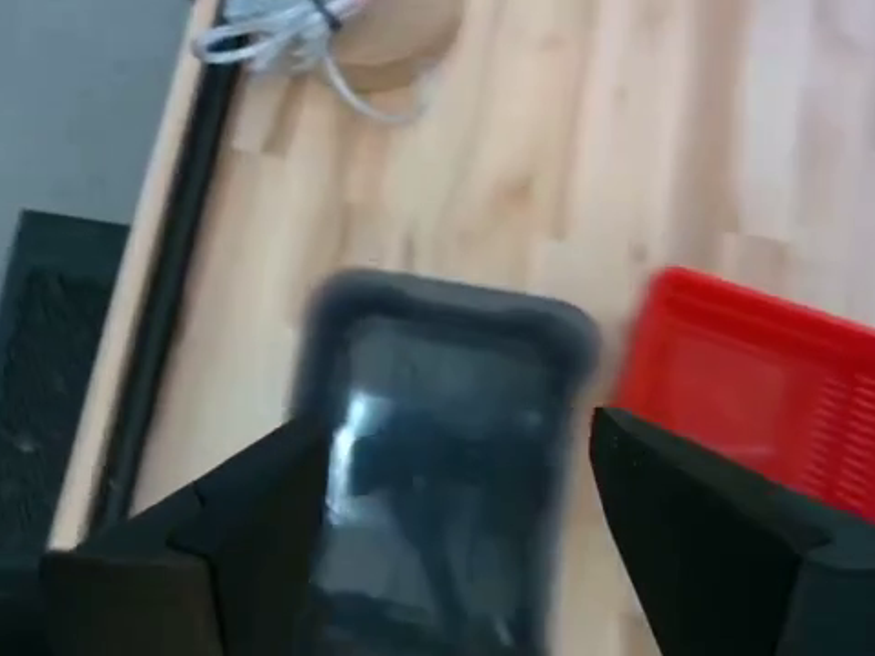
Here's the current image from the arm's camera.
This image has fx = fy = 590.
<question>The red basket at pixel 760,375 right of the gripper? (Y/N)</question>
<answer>Y</answer>
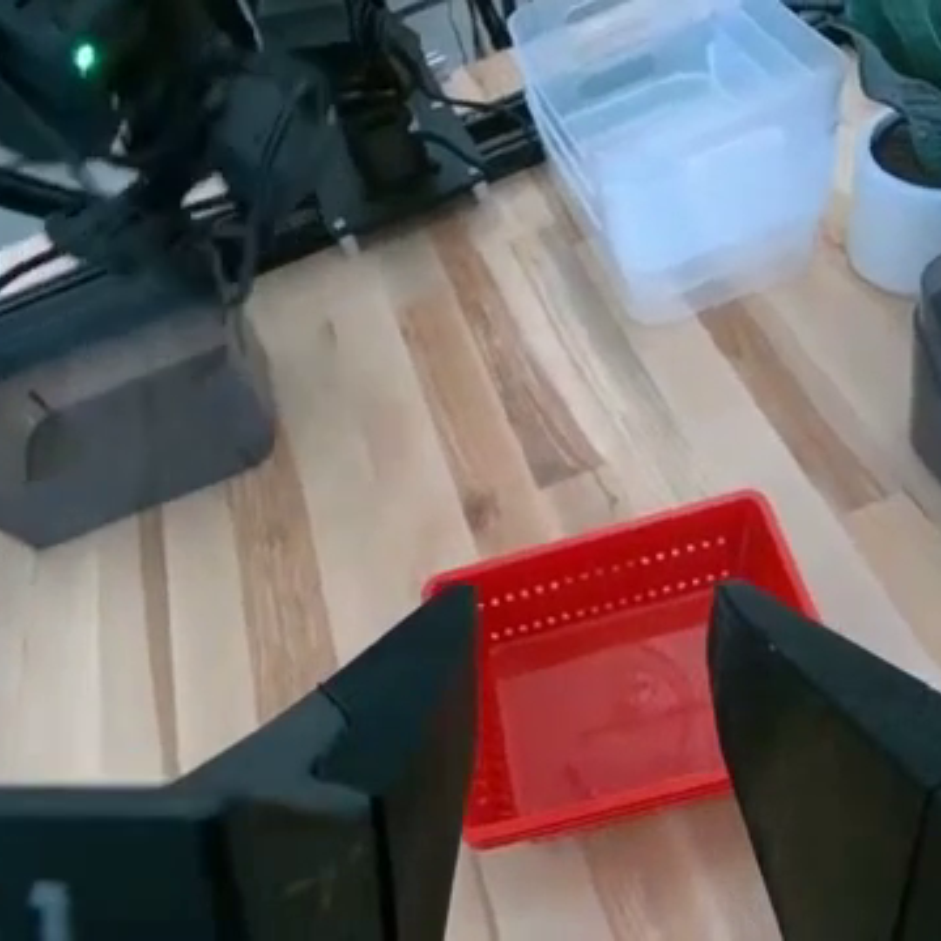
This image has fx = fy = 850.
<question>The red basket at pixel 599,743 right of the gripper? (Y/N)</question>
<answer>Y</answer>
